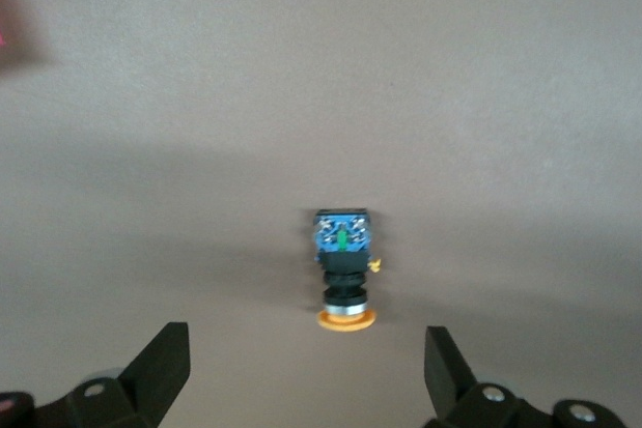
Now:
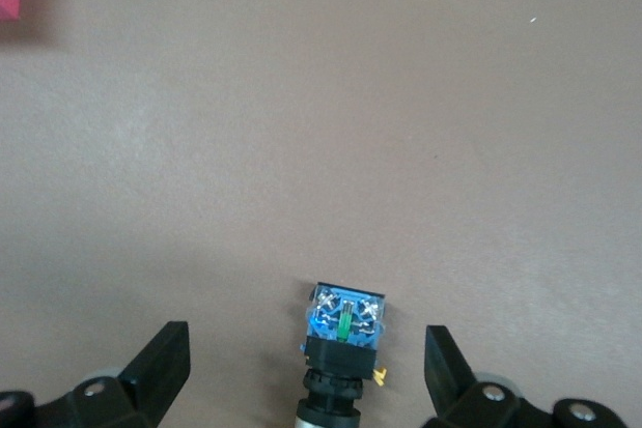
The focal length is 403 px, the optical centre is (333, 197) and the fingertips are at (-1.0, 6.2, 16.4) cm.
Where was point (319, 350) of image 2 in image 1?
[328, 260]
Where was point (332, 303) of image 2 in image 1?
[330, 225]
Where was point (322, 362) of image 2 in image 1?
[332, 267]
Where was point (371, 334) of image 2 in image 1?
[363, 240]
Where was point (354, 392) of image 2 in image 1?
[359, 280]
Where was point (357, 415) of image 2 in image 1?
[364, 293]
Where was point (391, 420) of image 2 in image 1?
[391, 288]
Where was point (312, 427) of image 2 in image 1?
[335, 308]
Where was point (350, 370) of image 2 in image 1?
[352, 268]
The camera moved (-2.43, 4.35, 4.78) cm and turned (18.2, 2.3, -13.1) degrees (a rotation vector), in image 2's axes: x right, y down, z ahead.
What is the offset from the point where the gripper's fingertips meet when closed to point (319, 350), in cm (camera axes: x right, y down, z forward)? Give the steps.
Same point in image 1: (328, 260)
Lens distortion: small
Corrected for the turn = (328, 260) rotated by (-18.2, -2.3, 13.1) degrees = (279, 397)
Disparity in y = 397 - 350 = 47 px
Pixels from centre = 397 - 197 = 200 px
Depth = (focal length * move down - pixels from centre * move ahead) / disparity = (403 * 4.35 - 200 * 4.78) / 47 = (1753.05 - 956) / 47 = 797.05 / 47 = 17.0 cm
Right of the camera = (x - centre x) * depth / focal length = (319 - 333) * 17.0 / 403 = -0.6 cm
Down from the camera = (y - centre y) * depth / focal length = (350 - 197) * 17.0 / 403 = 6.5 cm
From the fingertips = (right, down, depth) - fingertips = (-0.6, 6.5, 17.0) - (-1.0, 6.2, 16.4) = (0.4, 0.3, 0.6) cm
Between the fingers? yes
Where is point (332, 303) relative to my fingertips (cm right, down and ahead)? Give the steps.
Same point in image 1: (330, 225)
Lens distortion: small
Corrected for the turn = (330, 225) rotated by (-18.2, -2.3, 13.1) degrees = (291, 357)
Disparity in y = 357 - 303 = 54 px
Pixels from centre = 357 - 197 = 160 px
Depth = (focal length * move down - pixels from centre * move ahead) / disparity = (403 * 4.35 - 160 * 4.78) / 54 = (1753.05 - 764.8) / 54 = 988.25 / 54 = 18.3 cm
Right of the camera = (x - centre x) * depth / focal length = (332 - 333) * 18.3 / 403 = 0.0 cm
Down from the camera = (y - centre y) * depth / focal length = (303 - 197) * 18.3 / 403 = 4.8 cm
From the fingertips = (right, down, depth) - fingertips = (0.0, 4.8, 18.3) - (-1.0, 6.2, 16.4) = (1.0, -1.4, 1.9) cm
Between the fingers? no
